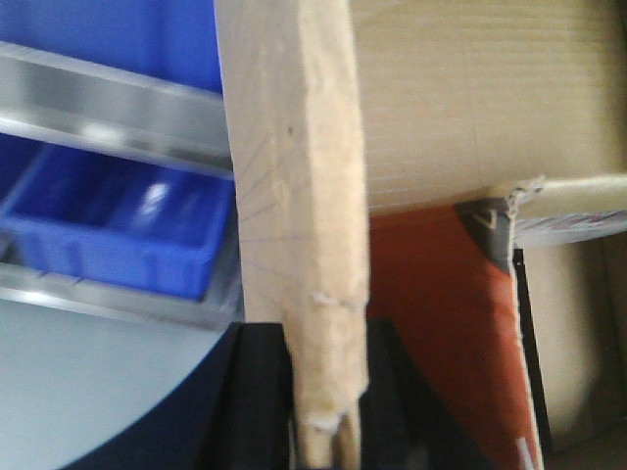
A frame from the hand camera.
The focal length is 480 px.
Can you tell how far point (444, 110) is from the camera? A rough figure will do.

About 0.30m

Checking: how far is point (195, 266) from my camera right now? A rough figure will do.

About 0.87m

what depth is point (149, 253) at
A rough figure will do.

About 0.84m

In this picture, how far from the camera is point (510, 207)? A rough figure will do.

About 0.14m

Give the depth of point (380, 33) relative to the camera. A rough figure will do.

About 0.30m

